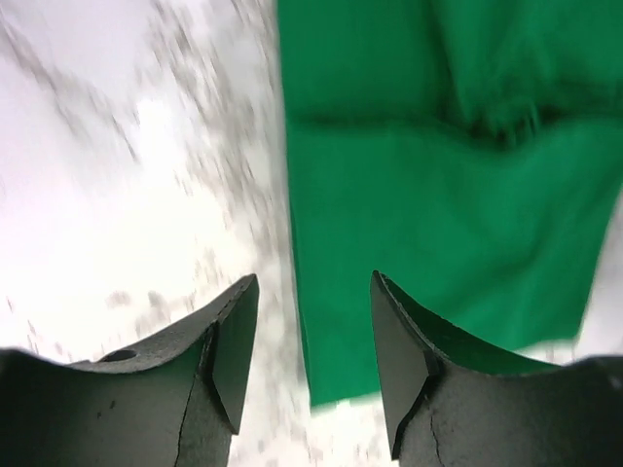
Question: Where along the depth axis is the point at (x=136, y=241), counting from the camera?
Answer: about 20.2 cm

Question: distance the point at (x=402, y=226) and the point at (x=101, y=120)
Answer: about 16.2 cm

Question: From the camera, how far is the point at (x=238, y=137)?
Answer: about 18.9 cm

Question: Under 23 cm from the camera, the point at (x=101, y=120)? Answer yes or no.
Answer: yes

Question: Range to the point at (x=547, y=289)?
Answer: about 25.8 cm

